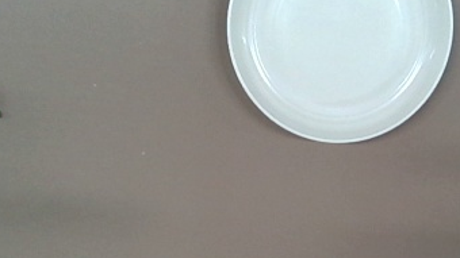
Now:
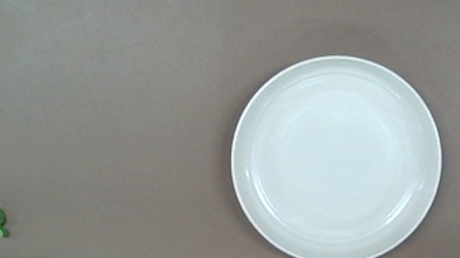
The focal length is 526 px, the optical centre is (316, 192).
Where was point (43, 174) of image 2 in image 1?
[30, 49]
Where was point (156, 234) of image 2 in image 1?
[152, 112]
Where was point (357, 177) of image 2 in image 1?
[362, 49]
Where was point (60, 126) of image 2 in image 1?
out of view
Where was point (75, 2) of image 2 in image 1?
out of view
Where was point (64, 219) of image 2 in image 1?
[55, 97]
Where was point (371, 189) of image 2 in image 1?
[377, 62]
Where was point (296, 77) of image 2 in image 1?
out of view
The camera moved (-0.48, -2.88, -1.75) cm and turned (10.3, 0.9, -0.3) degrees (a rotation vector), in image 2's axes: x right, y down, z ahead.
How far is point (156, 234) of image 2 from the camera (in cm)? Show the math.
Match in image 1: (152, 112)
Lens distortion: small
Corrected for the turn = (152, 112) rotated by (-10.3, -0.9, 0.3) degrees = (145, 206)
Disparity in y = 206 - 234 = -28 px
Pixels from centre = 206 - 192 = 14 px
Depth = (focal length × move down - pixels from centre × move ahead) / disparity = (526 × (-2.88) - 14 × (-1.75)) / (-28) = (-1514.88 - (-24.5)) / (-28) = -1490.38 / (-28) = 53.2 cm
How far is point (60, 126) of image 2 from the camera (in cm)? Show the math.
Match in image 1: out of view, so can't triangulate
Depth ≈ 50.6 cm
